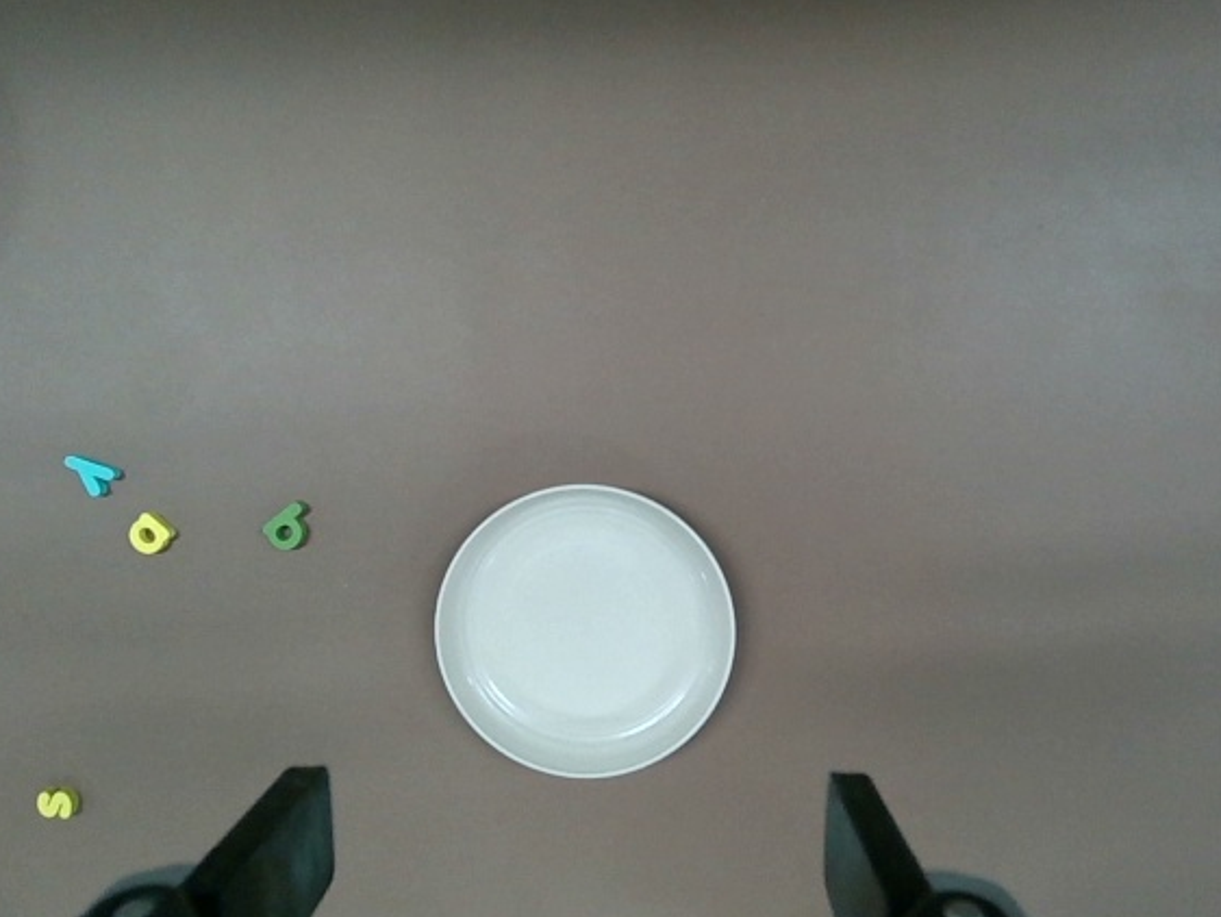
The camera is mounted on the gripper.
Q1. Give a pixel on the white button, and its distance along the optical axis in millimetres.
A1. I can't tell, because I don't see any white button.

